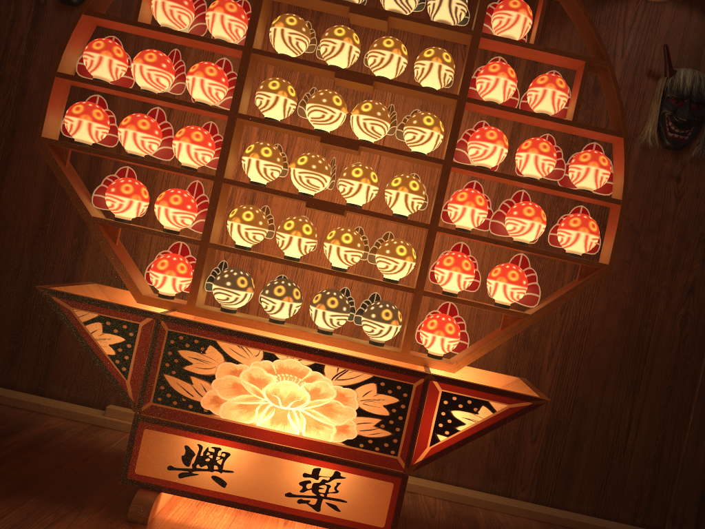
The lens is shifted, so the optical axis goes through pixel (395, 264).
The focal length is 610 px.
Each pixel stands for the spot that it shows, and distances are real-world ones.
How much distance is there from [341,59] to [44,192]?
1514 mm

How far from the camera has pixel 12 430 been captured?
2298mm

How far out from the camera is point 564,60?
2.06m

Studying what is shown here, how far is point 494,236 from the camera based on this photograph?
2.66 metres

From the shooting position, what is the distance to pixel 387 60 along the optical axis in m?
2.01

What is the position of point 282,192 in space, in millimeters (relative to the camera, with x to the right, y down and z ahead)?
(-374, -239, 2022)

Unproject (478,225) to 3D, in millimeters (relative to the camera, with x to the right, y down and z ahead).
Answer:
(282, -132, 2069)

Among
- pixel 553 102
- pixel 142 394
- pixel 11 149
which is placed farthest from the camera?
pixel 11 149

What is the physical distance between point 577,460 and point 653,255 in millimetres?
961

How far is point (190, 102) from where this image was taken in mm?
2016

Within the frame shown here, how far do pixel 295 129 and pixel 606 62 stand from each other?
106 cm

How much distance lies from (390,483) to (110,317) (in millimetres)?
1016

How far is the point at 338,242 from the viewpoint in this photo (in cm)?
202

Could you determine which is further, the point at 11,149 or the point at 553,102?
the point at 11,149

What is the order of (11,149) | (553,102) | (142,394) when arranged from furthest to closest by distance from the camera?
(11,149)
(553,102)
(142,394)

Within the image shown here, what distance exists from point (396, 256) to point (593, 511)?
1560 millimetres

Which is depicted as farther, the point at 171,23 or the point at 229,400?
the point at 171,23

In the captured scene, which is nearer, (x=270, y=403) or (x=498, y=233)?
(x=270, y=403)

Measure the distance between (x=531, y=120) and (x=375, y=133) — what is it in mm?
531

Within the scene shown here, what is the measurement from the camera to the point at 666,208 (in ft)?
8.75

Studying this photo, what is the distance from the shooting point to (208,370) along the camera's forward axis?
6.23ft

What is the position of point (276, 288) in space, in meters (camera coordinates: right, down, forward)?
(-0.39, 0.08, 2.02)

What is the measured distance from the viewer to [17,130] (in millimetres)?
2629
